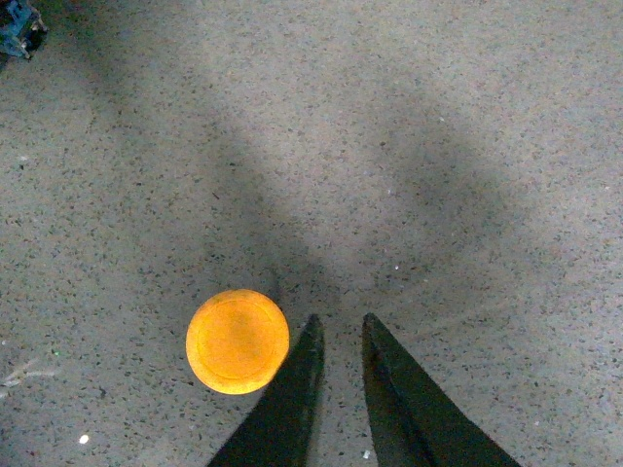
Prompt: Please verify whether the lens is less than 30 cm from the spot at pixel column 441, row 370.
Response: yes

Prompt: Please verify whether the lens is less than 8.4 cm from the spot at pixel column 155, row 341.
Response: no

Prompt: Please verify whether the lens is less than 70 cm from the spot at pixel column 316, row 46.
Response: yes

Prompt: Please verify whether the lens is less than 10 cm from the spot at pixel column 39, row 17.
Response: no

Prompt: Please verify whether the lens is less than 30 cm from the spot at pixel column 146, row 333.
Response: yes

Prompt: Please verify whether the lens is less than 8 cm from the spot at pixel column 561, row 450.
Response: no

